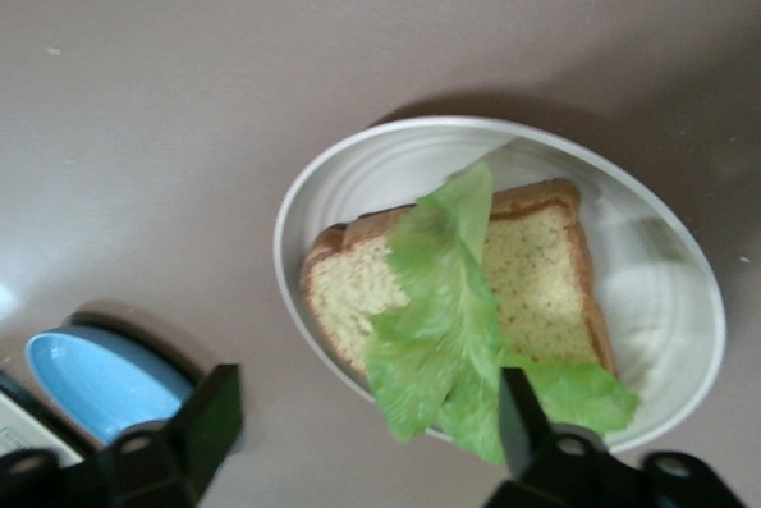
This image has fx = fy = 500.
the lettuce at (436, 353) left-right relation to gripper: right
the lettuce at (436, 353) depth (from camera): 0.22m
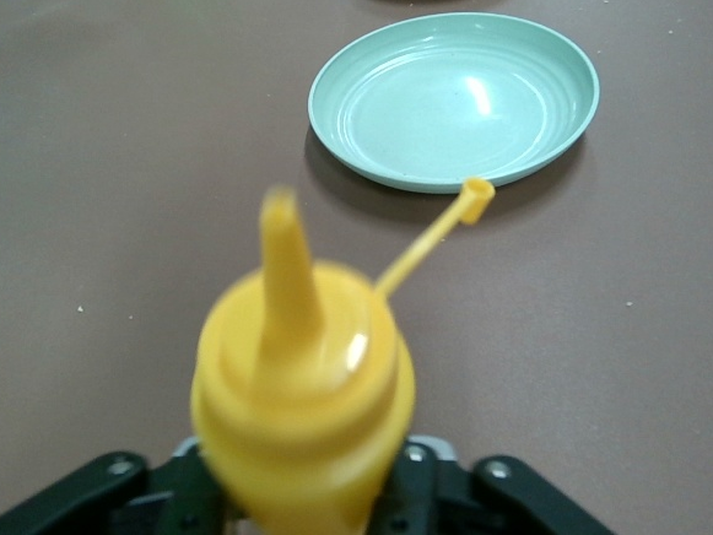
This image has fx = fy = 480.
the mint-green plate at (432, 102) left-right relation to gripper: right
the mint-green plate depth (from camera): 0.36m
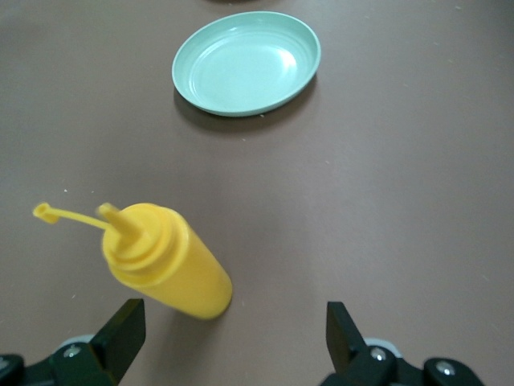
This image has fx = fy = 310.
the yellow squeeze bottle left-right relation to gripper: left
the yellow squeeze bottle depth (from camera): 0.17m
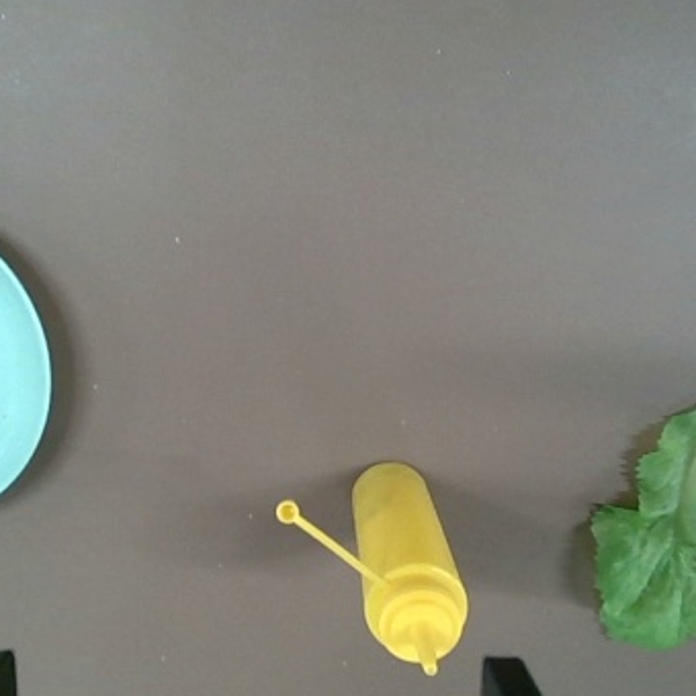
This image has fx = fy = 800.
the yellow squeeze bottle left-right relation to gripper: right
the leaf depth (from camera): 0.50m
